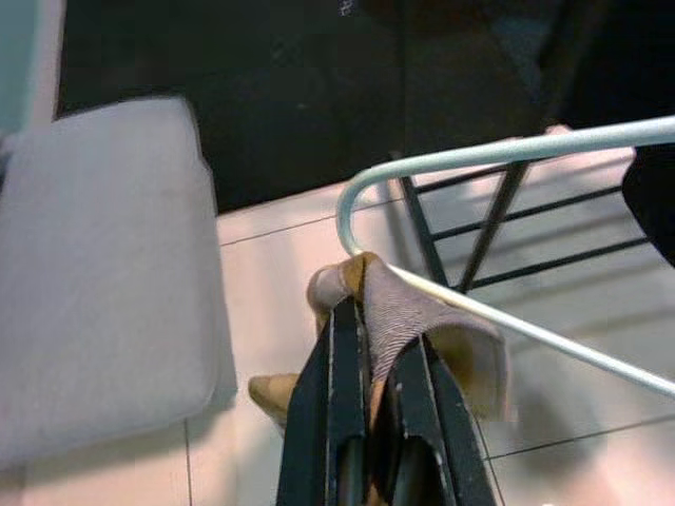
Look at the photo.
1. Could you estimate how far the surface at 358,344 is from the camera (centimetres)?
Looks like 8.2 centimetres.
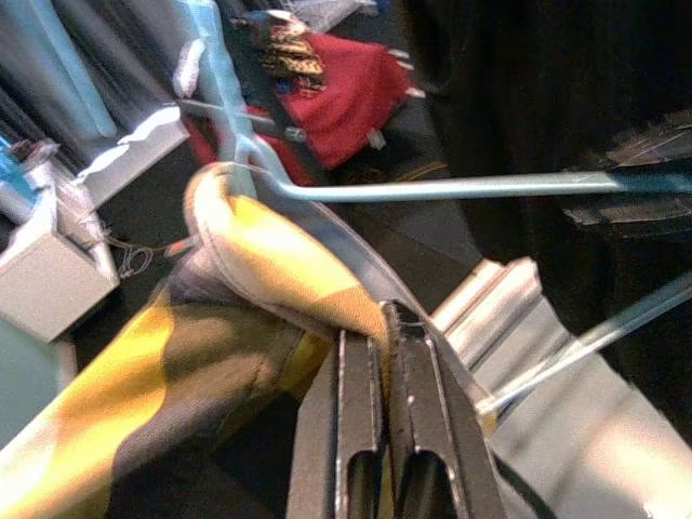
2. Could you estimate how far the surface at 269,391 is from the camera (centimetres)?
Looks like 11.6 centimetres.
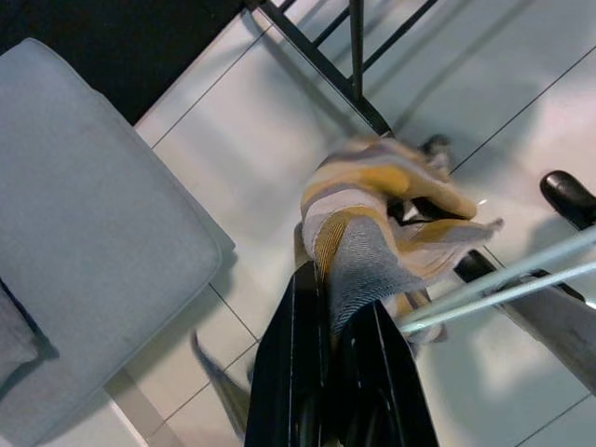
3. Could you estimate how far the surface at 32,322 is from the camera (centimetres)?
Looks like 64.8 centimetres.
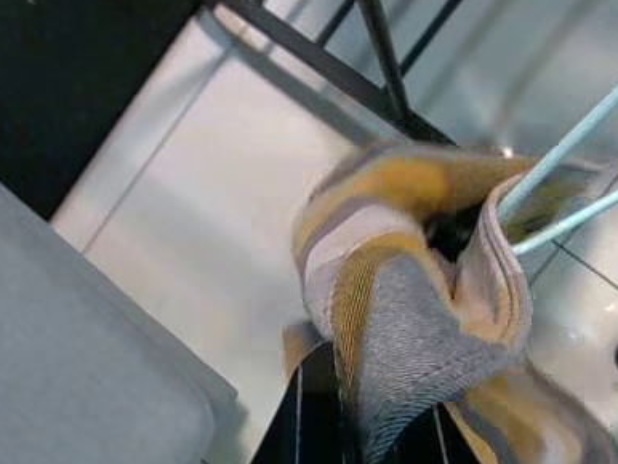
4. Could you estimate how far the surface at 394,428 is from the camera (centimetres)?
Looks like 7.3 centimetres.
